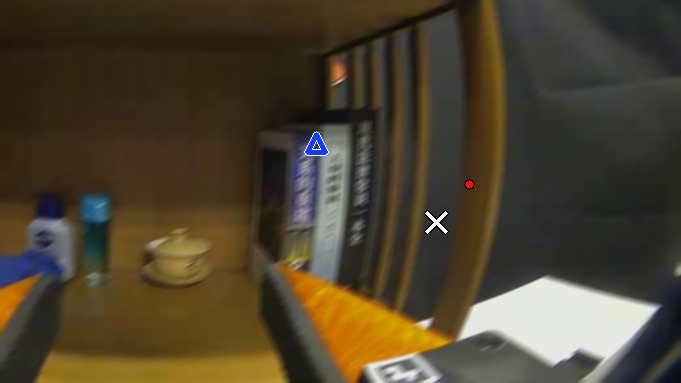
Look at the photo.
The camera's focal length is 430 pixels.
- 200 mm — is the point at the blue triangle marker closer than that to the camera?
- no
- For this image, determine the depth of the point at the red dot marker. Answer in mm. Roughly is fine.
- 365 mm
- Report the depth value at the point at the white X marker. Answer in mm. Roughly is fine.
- 1193 mm
